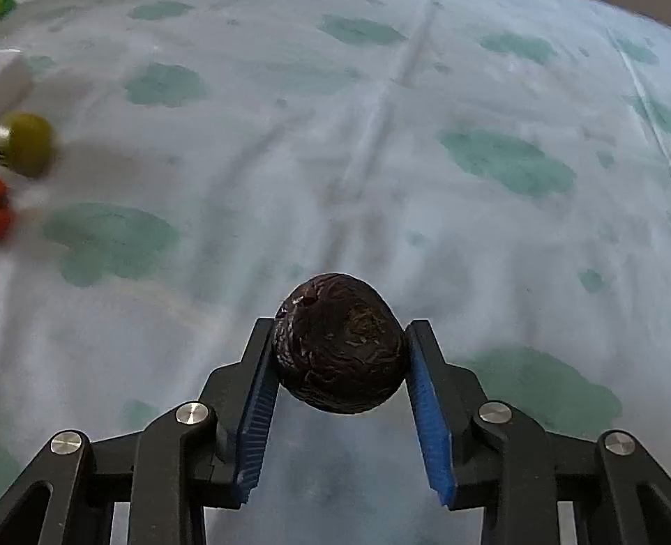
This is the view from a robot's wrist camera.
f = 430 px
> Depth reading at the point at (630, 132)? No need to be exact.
The point at (630, 132) sits 21 cm from the camera.
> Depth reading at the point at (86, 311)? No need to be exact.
The point at (86, 311) sits 15 cm from the camera.
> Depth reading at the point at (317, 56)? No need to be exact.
The point at (317, 56) sits 25 cm from the camera.
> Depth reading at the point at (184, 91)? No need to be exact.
The point at (184, 91) sits 23 cm from the camera.
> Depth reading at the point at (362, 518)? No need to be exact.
The point at (362, 518) sits 11 cm from the camera.
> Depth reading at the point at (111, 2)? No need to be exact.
The point at (111, 2) sits 33 cm from the camera.
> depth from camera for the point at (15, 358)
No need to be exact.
Along the camera's viewing axis, the point at (15, 358) is 14 cm out.
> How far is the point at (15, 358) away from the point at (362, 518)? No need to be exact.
The vector from the point at (15, 358) to the point at (362, 518) has a length of 14 cm.
